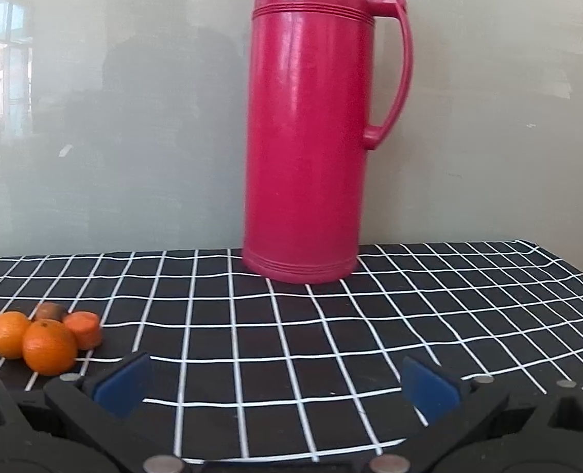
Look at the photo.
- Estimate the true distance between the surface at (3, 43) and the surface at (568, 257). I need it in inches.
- 40.0 inches or so.
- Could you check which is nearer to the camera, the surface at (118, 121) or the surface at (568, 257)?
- The surface at (118, 121).
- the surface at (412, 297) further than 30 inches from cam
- No.
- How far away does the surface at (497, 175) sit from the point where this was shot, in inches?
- 21.2 inches.
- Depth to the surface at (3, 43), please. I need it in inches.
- 13.6 inches, roughly.
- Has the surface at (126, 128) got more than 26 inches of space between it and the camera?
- No.
